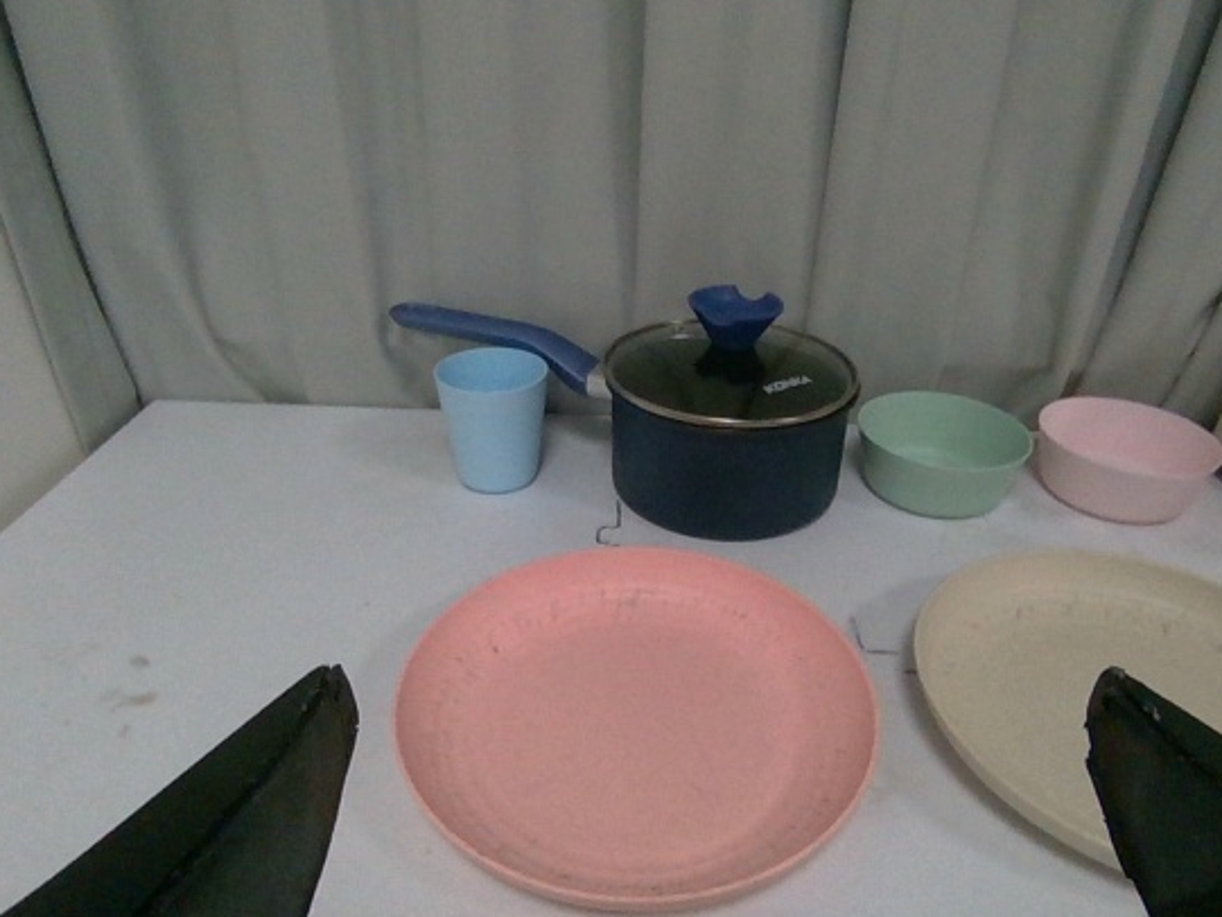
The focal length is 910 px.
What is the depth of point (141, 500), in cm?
61.5
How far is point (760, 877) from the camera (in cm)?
34.7
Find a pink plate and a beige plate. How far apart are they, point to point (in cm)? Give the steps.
Pink plate: at (640, 721), depth ≈ 44.2 cm
Beige plate: at (1130, 622), depth ≈ 51.1 cm
Difference across the image ≈ 28.4 cm
Depth difference = 51.1 − 44.2 = 6.9 cm
Total distance = √(difference across the image² + depth difference²) = √(28.4² + 6.9²) = 29.2 cm
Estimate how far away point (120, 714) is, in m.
0.448
